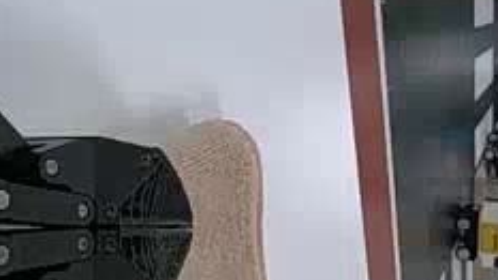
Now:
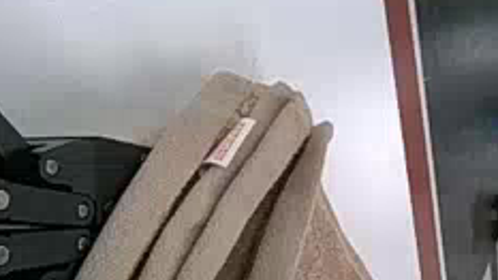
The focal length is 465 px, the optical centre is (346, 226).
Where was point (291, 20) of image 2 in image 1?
[250, 56]
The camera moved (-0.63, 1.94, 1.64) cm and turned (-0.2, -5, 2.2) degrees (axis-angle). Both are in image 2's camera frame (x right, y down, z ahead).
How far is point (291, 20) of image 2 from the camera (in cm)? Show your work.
Match in image 1: (250, 56)
Lens distortion: small
With the camera's turn undone = (250, 56) rotated by (0.2, 5, -2.2) degrees = (285, 60)
Shift in y = 60 - 20 = 40 px
Pixels from centre = 60 - 226 = -166 px
Depth = (focal length * move down - pixels from centre * move ahead) / shift = (465 * 1.94 - (-166) * 1.64) / 40 = (902.1 - (-272.24)) / 40 = 1174.34 / 40 = 29.4 cm
